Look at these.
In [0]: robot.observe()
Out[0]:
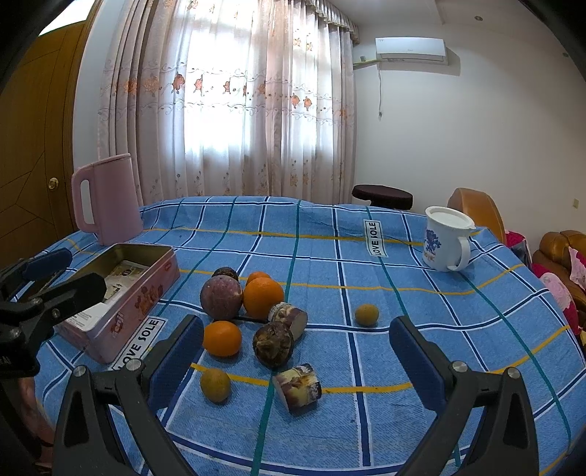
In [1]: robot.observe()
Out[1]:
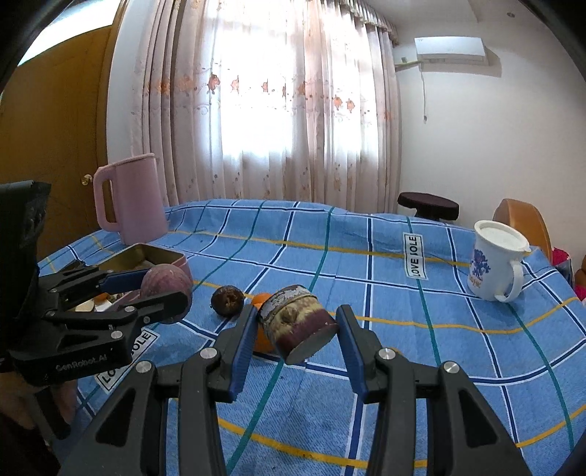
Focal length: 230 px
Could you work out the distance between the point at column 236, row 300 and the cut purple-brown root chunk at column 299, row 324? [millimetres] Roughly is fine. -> 155
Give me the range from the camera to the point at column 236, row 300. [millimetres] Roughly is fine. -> 237
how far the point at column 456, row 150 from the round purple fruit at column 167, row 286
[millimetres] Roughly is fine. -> 2534
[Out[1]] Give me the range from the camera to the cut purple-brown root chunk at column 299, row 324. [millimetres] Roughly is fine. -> 98
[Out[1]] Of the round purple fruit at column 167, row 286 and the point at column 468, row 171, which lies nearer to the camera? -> round purple fruit at column 167, row 286
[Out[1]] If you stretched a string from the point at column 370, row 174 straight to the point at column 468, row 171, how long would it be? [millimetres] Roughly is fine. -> 1070
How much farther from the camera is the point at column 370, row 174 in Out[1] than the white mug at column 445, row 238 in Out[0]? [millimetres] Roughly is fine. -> 1626
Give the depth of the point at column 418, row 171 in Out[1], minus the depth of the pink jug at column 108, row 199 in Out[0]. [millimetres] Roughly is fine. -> 1686
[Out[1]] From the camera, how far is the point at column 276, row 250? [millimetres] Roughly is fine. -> 395
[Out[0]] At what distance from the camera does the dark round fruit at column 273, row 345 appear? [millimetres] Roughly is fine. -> 181
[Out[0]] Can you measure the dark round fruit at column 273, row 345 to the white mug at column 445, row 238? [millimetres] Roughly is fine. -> 319
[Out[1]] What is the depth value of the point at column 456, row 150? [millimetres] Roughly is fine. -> 1669
